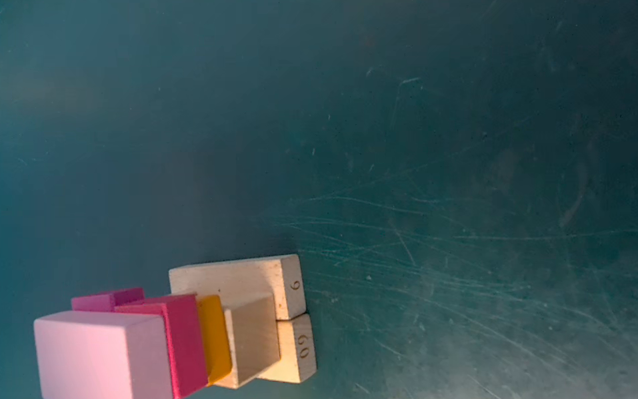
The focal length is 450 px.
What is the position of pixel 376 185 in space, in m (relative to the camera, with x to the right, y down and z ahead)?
(0.022, -0.005, 0.182)

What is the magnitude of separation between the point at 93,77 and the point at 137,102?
4.8 cm

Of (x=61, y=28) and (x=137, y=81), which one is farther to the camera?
(x=61, y=28)

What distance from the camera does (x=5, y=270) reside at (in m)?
0.364

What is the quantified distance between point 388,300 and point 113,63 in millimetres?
211

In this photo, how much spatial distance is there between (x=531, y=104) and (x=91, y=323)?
15.8 cm

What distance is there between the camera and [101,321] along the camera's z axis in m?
0.142

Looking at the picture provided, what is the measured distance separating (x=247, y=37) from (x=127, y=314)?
0.130 meters

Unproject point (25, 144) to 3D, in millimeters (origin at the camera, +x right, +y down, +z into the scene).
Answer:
(-229, -40, 335)

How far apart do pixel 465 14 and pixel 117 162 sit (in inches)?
8.30

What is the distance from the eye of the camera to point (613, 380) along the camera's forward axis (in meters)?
0.143

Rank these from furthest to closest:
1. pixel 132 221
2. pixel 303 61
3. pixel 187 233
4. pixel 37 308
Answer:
pixel 37 308 → pixel 132 221 → pixel 187 233 → pixel 303 61

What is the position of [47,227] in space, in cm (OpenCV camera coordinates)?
(-20.4, 2.0, 32.2)

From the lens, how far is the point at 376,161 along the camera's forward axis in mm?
182

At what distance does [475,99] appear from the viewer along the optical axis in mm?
162

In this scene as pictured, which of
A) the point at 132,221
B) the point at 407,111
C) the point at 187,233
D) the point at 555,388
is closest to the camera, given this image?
the point at 555,388

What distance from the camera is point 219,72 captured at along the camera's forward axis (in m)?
0.223

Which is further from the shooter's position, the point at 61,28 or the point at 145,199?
the point at 61,28

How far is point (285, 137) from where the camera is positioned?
20.4 centimetres

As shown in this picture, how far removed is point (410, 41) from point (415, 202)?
2.18 inches

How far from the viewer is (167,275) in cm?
25.2

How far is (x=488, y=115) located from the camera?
0.159m

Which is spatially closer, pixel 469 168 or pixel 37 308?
pixel 469 168
